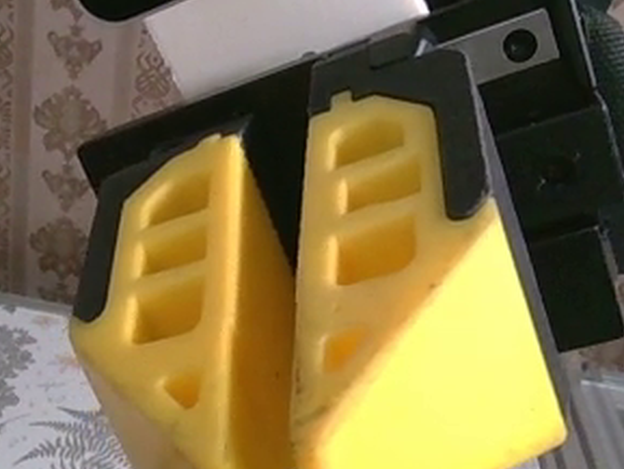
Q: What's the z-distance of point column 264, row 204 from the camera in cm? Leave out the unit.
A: 13.4
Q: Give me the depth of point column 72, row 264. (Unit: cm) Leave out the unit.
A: 84.1
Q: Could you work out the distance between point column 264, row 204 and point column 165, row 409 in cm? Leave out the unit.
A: 4.6
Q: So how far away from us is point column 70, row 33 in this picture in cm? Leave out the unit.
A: 72.2
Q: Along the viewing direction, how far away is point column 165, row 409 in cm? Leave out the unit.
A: 9.6
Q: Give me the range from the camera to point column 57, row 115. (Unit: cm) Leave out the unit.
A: 76.0
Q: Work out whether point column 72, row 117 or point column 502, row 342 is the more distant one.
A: point column 72, row 117
